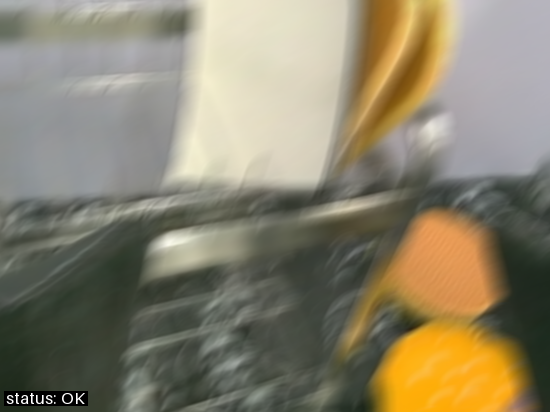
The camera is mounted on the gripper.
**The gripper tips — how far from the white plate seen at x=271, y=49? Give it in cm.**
Close to 26.4 cm.

